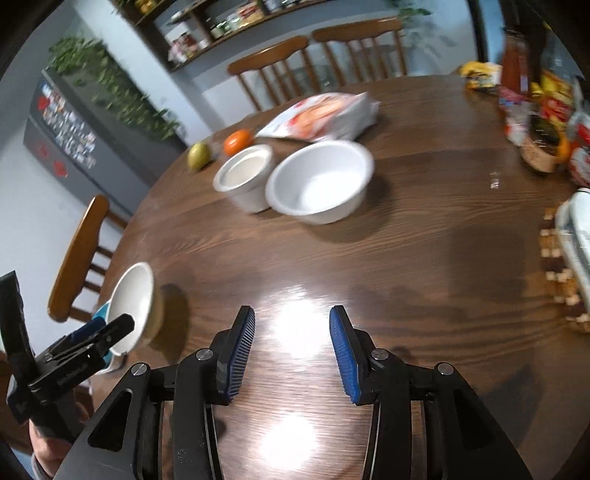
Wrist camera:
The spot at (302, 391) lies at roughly 7.0 in from the camera.
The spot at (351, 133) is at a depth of 11.6 in.
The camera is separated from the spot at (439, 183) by 8.8 in.
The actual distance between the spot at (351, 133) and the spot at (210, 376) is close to 13.2 in.
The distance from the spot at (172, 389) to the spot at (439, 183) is 11.9 in.
